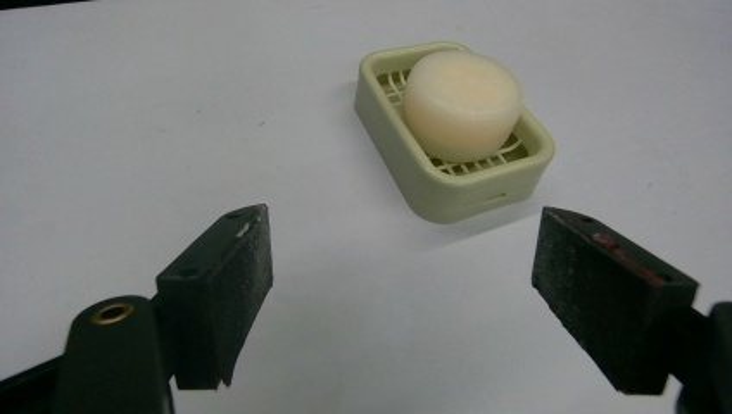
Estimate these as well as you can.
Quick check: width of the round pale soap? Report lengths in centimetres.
6.2 cm
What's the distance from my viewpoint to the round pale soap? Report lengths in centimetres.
19.6 cm
